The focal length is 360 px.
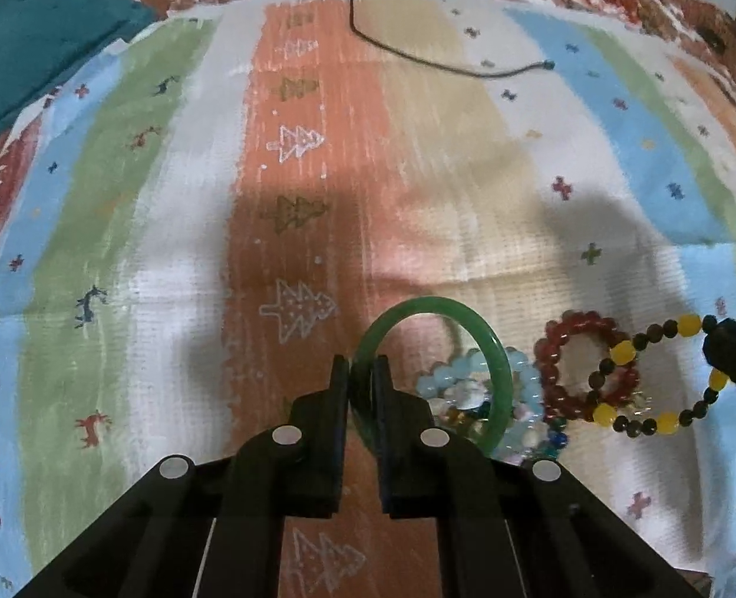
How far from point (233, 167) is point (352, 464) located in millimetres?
204

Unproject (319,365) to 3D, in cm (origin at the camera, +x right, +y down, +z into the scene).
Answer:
(-2.5, 3.4, 18.4)

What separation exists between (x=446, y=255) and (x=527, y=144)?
126 millimetres

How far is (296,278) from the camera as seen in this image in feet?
0.657

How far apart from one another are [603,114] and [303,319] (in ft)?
1.095

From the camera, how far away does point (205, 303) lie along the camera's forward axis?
0.191 metres

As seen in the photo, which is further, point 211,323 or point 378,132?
point 378,132

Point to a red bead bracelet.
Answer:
(553,355)

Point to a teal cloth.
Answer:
[42,37]

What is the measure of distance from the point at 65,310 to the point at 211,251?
0.404 ft

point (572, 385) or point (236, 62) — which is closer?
point (572, 385)

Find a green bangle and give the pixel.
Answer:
(494, 355)

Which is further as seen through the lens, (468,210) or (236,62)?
(236,62)

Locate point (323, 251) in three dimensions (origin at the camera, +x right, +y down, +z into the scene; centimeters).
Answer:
(-2.6, -2.7, 20.6)

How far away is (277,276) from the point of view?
200mm

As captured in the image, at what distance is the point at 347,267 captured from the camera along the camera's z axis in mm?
204

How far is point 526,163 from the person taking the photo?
23.5cm

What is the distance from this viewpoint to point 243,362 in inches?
7.13

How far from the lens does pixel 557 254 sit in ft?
0.680

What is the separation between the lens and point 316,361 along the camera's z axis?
0.606ft
